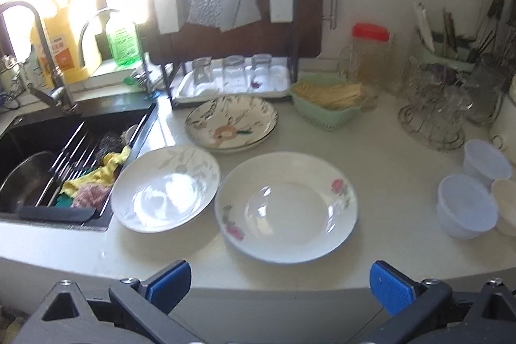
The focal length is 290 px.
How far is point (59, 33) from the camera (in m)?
0.558
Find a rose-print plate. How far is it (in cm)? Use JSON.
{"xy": [286, 207], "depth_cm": 44.9}
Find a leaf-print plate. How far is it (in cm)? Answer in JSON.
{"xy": [165, 188], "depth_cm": 47.8}
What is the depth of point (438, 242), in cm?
41.1
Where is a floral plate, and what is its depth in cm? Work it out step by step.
Location: (231, 122)
Edges: (185, 128), (278, 119)
Size in pixels = sqrt((278 - 185)^2 + (128 - 119)^2) = 93 px
True size: about 18.6 cm
Depth = focal length * true size / size in pixels = 290 * 18.6 / 93 = 58.0 cm
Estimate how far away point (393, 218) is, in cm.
44.0
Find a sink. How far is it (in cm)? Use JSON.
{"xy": [49, 158], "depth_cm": 73.9}
